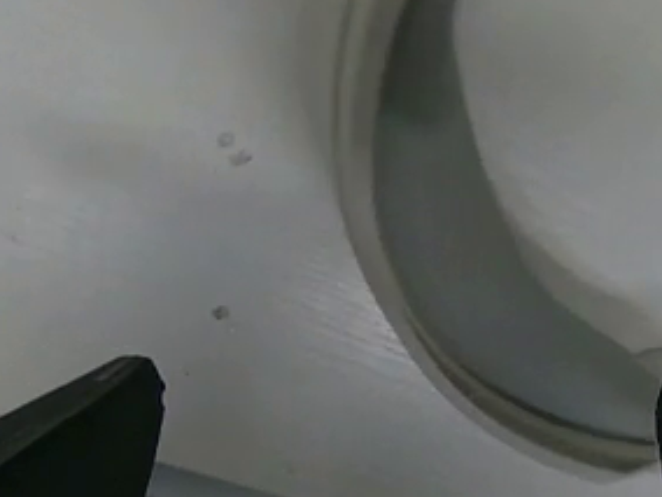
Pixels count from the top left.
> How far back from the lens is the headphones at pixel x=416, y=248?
22.1 centimeters
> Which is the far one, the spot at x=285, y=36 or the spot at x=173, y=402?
the spot at x=173, y=402
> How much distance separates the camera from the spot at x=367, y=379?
23.5 centimeters
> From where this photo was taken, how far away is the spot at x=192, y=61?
19.7 centimeters
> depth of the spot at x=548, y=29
20.3 centimeters
